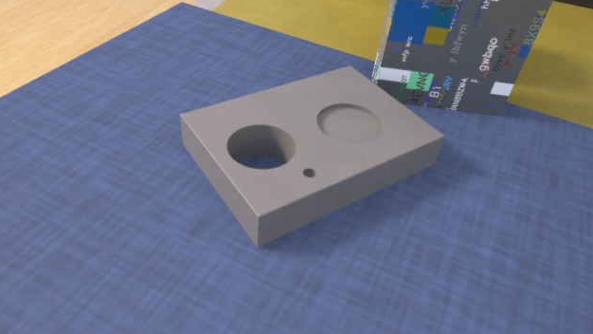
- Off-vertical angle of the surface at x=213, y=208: 90°
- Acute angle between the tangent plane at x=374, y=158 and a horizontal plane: 0°
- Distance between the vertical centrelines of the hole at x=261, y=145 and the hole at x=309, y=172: 3.9 cm
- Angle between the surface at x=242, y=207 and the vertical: 0°
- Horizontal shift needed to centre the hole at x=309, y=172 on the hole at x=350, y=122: 6.3 cm
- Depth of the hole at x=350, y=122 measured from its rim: 0.4 cm
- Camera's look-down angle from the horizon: 42°
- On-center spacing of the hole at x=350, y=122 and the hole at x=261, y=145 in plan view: 7.0 cm
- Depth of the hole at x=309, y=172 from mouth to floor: 0.5 cm
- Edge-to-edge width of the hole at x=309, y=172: 0.8 cm
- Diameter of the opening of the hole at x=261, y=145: 4.6 cm
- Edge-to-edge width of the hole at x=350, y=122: 4.9 cm
